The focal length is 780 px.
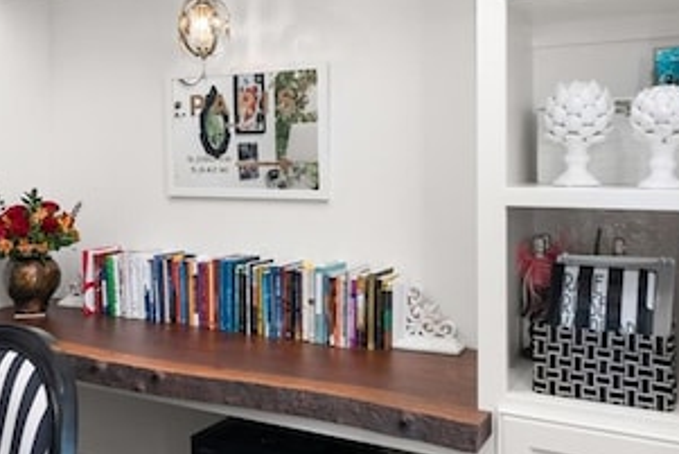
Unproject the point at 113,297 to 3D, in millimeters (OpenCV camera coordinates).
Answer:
(-784, 240, 2675)

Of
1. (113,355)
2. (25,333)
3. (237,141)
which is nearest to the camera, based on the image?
(25,333)

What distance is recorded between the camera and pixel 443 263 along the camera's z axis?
2326mm

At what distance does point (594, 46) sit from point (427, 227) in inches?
26.9

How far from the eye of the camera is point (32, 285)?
2621mm

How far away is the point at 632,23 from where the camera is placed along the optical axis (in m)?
1.98

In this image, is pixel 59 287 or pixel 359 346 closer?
pixel 359 346

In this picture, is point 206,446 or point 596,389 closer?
point 596,389

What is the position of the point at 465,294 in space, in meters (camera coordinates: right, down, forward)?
(0.36, 0.19, 2.30)

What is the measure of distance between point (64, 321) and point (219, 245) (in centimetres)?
58

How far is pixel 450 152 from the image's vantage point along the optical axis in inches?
89.7

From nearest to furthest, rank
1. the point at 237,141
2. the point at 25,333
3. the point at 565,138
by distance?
the point at 25,333 → the point at 565,138 → the point at 237,141

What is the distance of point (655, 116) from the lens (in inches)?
65.9

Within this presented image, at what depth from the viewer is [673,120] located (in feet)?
5.48

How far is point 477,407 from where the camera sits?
1.77m

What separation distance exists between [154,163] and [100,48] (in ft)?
1.64

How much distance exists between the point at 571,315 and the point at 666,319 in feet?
0.62

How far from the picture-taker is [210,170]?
264 cm

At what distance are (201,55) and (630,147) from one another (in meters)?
1.30

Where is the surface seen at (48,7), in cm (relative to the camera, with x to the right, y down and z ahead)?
(-114, -85, 291)

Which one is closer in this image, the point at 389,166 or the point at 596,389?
the point at 596,389

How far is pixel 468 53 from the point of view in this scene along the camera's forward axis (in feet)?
7.31

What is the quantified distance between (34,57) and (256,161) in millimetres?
1031
